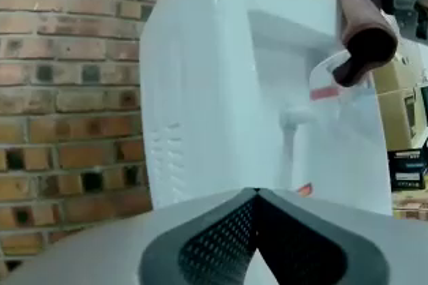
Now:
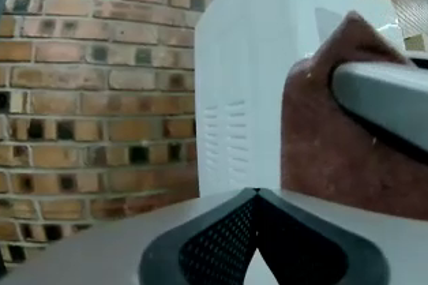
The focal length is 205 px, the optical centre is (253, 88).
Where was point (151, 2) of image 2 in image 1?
[100, 14]
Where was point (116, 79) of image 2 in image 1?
[63, 101]
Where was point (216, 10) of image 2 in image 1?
[154, 17]
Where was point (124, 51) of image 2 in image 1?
[71, 69]
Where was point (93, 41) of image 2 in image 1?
[38, 60]
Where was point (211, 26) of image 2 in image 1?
[152, 36]
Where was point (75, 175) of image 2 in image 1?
[30, 207]
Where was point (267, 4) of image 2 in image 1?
[196, 9]
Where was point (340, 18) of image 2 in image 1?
[284, 20]
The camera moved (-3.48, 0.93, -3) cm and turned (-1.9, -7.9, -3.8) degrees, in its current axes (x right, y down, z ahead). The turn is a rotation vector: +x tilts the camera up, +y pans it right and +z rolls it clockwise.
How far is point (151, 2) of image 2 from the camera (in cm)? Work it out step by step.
Same point in image 1: (100, 14)
Lens distortion: too large to triangulate
Estimated depth ~ 50.5 cm
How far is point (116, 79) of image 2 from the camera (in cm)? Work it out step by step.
Same point in image 1: (63, 101)
Lens distortion: too large to triangulate
Estimated depth ~ 43.6 cm
